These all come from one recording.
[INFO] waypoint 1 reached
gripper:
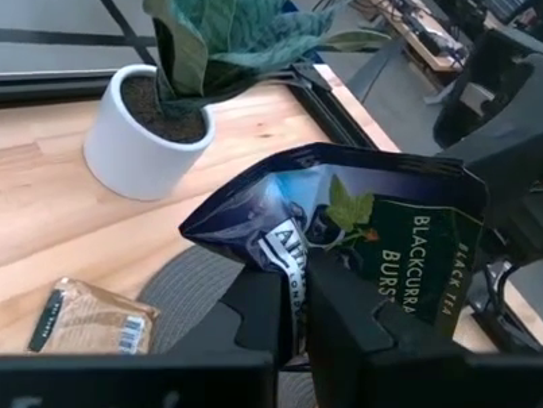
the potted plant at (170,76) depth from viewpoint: 12.2 inches
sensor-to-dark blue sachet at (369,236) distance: 4.2 inches
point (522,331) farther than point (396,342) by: 21.5 inches
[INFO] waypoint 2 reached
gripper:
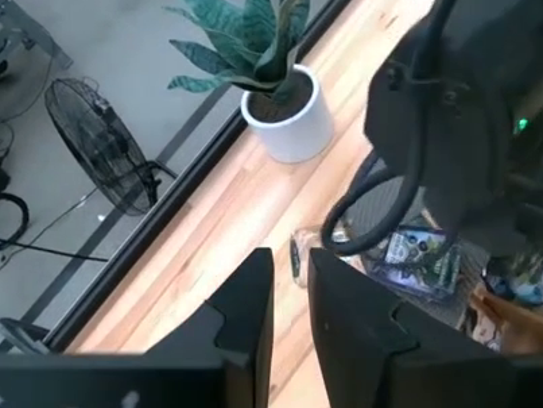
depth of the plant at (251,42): 17.1 inches
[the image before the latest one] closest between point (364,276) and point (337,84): Point (364,276)
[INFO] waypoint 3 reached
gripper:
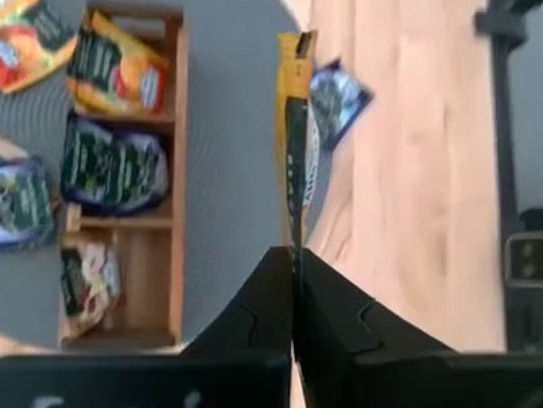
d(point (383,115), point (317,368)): 14.5 inches
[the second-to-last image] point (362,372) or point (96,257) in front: Point (362,372)
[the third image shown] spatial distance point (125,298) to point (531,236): 13.4 inches
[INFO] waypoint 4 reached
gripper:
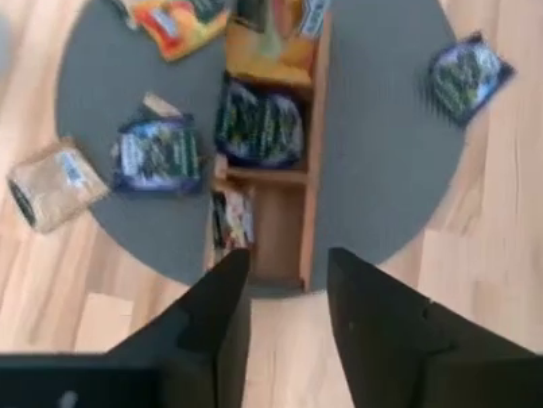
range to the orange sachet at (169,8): 15.5 inches
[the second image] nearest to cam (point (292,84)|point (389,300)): Point (389,300)
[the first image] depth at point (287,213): 4.0 inches
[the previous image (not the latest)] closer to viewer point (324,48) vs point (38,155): Point (38,155)
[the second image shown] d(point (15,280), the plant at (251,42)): 72.9 inches
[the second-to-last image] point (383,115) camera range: 16.3 inches
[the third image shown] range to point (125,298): 12.7 inches
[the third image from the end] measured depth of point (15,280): 72.6 inches
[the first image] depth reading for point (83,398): 1.4 inches
